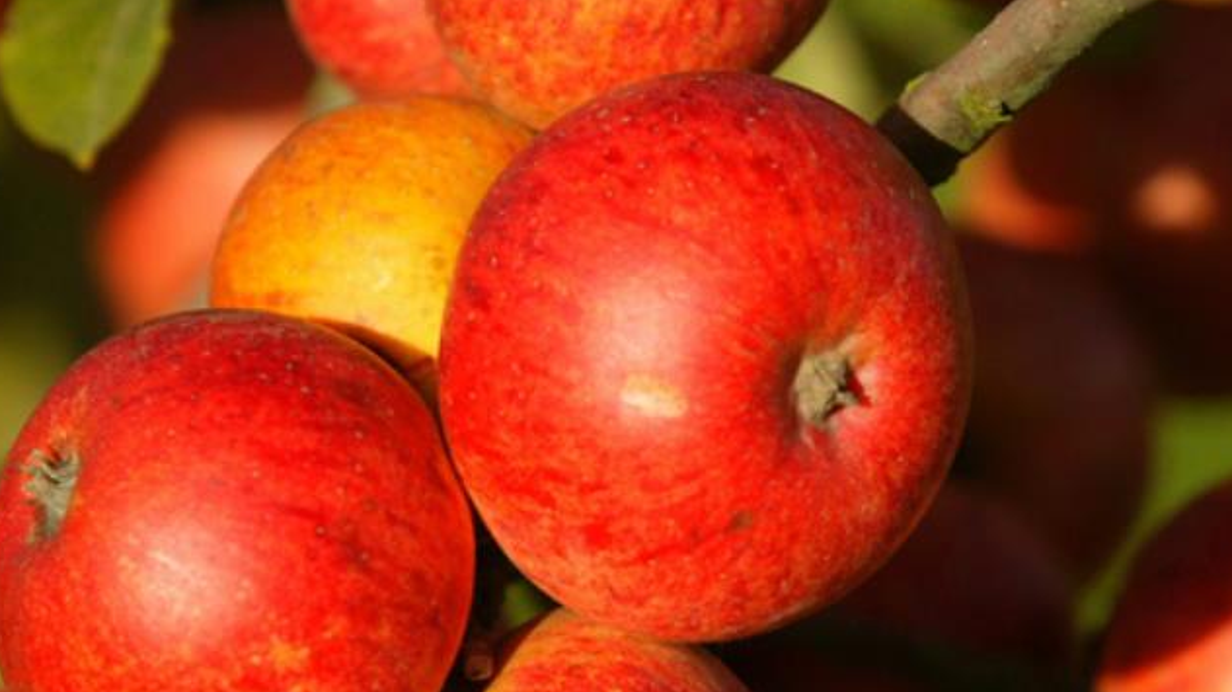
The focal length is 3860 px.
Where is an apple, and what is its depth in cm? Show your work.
Position in the image: (706, 355)
Edge pixels: (650, 630), (761, 78)
Size in the image = sqrt((761 - 650)**2 + (630 - 78)**2) = 563 px
Actual size ~ 6.5 cm
Depth = focal length * actual size / size in the image = 3860 * 6.5 / 563 = 44.6 cm
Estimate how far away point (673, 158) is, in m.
0.446
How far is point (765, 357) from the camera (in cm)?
44.4
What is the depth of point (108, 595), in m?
0.451
